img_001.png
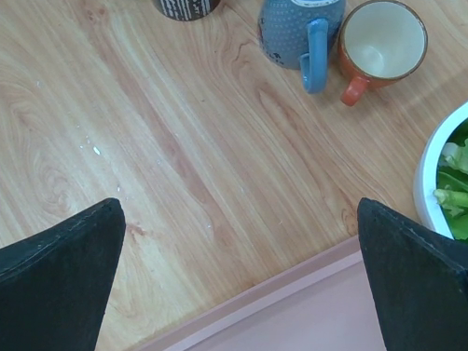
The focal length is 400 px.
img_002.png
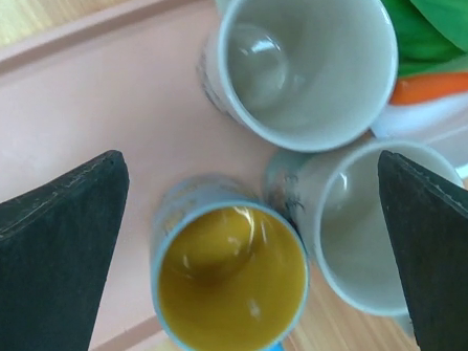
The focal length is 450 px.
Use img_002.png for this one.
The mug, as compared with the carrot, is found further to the left in the image.
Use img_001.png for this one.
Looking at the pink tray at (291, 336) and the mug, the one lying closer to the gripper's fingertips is the mug.
